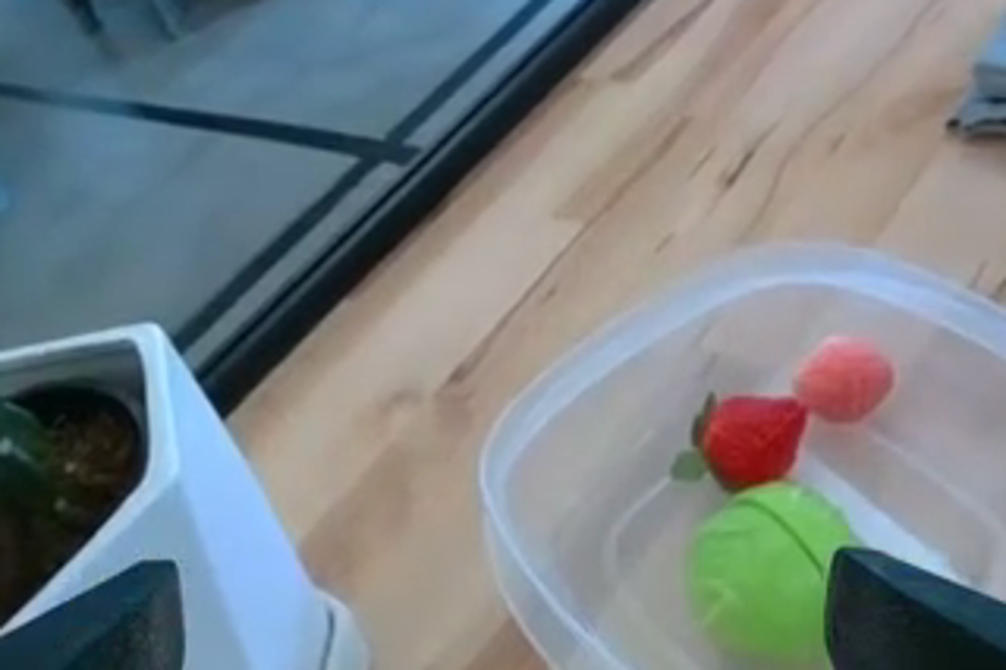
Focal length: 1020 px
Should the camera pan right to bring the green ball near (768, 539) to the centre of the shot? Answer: yes
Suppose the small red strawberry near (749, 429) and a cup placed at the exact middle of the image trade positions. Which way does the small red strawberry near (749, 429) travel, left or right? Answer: left
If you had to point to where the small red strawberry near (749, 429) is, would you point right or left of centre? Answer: right
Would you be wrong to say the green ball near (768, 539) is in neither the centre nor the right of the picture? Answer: yes
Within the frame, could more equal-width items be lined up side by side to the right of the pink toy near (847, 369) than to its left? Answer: no
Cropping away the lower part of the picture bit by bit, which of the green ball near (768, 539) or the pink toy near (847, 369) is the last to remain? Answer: the pink toy
